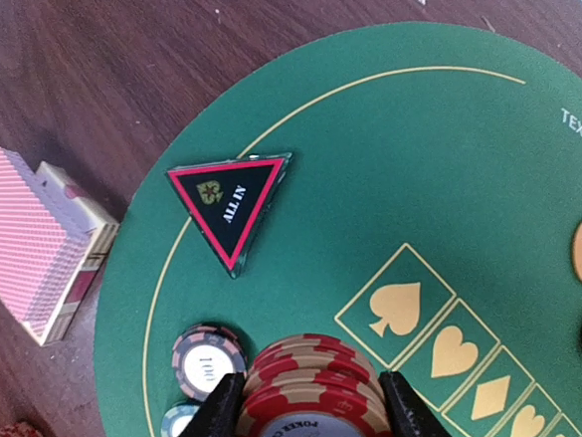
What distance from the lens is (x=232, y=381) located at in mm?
83

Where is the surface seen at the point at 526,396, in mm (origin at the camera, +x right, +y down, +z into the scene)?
(150, 117, 159)

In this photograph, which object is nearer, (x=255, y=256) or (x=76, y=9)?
(x=255, y=256)

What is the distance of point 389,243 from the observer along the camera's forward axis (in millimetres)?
172

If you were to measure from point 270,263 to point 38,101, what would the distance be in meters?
0.208

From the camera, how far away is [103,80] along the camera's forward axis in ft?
0.623

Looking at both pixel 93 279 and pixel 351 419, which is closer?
pixel 351 419

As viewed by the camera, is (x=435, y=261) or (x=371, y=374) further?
(x=435, y=261)

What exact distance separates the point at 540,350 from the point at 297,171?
0.623ft

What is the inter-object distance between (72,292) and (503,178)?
26.1 cm

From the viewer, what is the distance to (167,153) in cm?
18.0

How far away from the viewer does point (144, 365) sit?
0.169 metres

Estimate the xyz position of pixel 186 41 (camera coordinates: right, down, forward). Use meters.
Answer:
(-0.069, -0.114, 0.191)

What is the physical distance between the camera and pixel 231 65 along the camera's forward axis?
0.187m

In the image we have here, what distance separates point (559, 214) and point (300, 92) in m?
0.183

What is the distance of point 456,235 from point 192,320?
151 mm

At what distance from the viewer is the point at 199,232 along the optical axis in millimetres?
176

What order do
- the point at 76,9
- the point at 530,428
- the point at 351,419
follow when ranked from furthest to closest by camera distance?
the point at 76,9
the point at 530,428
the point at 351,419

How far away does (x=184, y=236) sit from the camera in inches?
6.91

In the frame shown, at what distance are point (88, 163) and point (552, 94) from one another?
12.56 inches

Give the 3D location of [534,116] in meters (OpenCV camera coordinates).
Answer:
(0.162, -0.067, 0.177)

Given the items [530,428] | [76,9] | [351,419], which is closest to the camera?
[351,419]

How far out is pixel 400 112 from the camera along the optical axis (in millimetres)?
179
